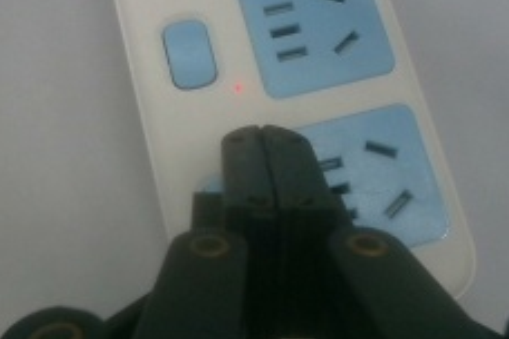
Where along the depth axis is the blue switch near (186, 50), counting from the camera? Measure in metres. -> 0.123 m
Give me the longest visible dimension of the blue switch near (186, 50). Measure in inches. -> 0.7 in
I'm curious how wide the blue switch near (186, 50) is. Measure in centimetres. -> 1.1 cm
